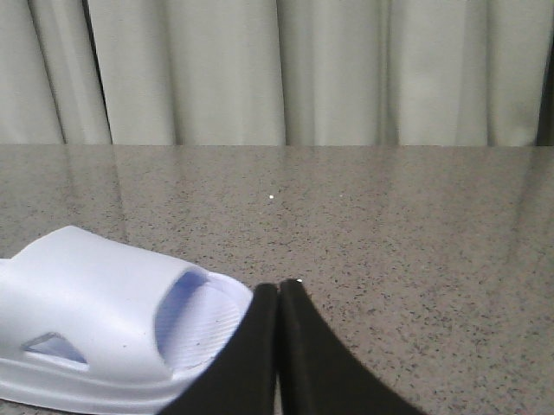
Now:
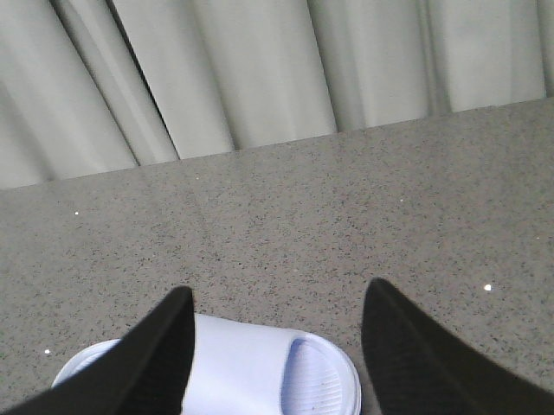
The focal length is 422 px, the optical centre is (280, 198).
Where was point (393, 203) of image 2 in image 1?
[332, 197]
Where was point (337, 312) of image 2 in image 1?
[251, 272]
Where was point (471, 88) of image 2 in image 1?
[419, 126]
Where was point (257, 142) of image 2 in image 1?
[201, 141]
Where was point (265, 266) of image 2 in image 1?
[179, 229]
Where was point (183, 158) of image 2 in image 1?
[116, 143]
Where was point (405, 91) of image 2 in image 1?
[358, 116]
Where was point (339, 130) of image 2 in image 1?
[288, 144]
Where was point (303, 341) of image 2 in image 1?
[205, 281]
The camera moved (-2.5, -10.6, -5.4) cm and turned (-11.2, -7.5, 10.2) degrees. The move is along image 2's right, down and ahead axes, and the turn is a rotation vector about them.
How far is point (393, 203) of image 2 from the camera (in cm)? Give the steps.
Match in image 1: (332, 197)
Lens distortion: small
With the camera's turn undone = (332, 197) rotated by (11.2, 7.5, -10.2) degrees = (382, 98)
Parallax in y = 98 − 203 = -105 px
Pixels from centre = 98 − 198 = -100 px
Depth = (focal length × move down − pixels from centre × move ahead) / parallax = (422 × (-10.6) − (-100) × (-5.4)) / (-105) = (-4473.2 − 540) / (-105) = -5013.2 / (-105) = 47.7 cm
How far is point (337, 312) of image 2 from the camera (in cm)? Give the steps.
Match in image 1: (251, 272)
Lens distortion: small
With the camera's turn undone = (251, 272) rotated by (11.2, 7.5, -10.2) degrees = (312, 188)
Parallax in y = 188 − 312 = -124 px
Pixels from centre = 188 − 198 = -10 px
Depth = (focal length × move down − pixels from centre × move ahead) / parallax = (422 × (-10.6) − (-10) × (-5.4)) / (-124) = (-4473.2 − 54) / (-124) = -4527.2 / (-124) = 36.5 cm
